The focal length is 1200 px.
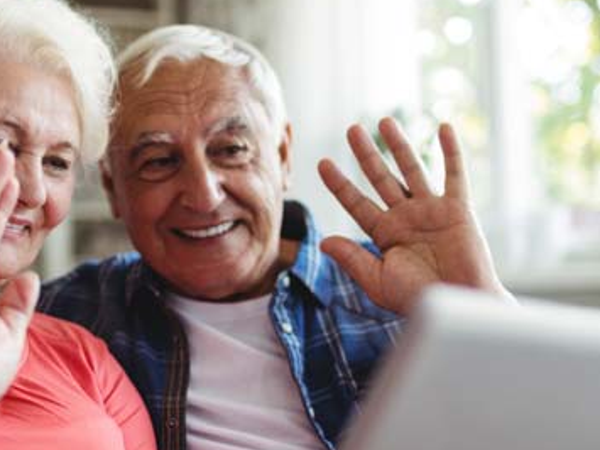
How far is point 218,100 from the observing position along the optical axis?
1682 millimetres

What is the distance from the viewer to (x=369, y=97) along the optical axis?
3754mm

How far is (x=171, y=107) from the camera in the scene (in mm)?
1674

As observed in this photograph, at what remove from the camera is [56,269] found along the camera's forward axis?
440 centimetres

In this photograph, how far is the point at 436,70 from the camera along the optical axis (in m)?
3.81

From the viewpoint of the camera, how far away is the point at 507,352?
25.9 inches

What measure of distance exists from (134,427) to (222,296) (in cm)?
35

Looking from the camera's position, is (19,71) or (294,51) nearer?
(19,71)

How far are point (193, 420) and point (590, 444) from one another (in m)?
0.90

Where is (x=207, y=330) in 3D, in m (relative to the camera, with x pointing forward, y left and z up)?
(1.67, 0.13, -0.15)

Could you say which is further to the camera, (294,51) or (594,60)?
(294,51)

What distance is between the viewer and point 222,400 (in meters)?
1.61

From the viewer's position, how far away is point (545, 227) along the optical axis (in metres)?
3.20

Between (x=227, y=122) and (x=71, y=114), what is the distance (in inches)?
13.1

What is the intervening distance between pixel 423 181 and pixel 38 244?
49 centimetres

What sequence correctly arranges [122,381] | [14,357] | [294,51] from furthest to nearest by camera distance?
[294,51] > [122,381] > [14,357]

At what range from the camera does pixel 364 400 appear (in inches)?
63.0

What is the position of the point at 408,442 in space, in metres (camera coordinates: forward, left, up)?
(0.66, -0.06, -0.12)

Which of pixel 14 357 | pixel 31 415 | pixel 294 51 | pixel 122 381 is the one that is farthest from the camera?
pixel 294 51

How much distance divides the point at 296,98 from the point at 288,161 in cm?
213

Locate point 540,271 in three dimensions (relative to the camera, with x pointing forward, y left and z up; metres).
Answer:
(3.12, -0.63, -0.12)

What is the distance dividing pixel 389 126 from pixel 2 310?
57 centimetres

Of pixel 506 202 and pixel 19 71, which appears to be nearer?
pixel 19 71
